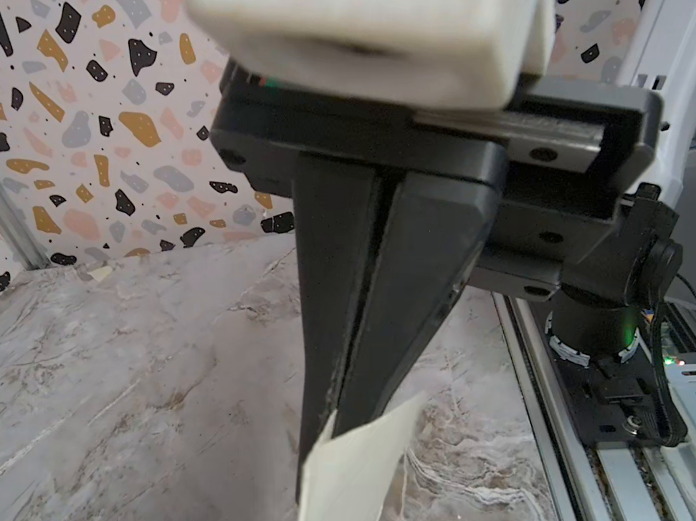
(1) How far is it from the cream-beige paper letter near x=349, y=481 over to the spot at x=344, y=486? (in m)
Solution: 0.002 metres
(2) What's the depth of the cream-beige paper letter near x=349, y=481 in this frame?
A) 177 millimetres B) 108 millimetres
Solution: B) 108 millimetres
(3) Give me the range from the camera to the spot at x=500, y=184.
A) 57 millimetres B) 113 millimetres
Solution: B) 113 millimetres
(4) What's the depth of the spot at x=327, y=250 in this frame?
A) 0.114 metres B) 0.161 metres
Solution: A) 0.114 metres
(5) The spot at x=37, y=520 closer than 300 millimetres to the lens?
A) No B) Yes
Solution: A) No
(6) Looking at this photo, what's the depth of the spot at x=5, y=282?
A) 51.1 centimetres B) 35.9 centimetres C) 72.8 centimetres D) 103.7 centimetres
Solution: C) 72.8 centimetres
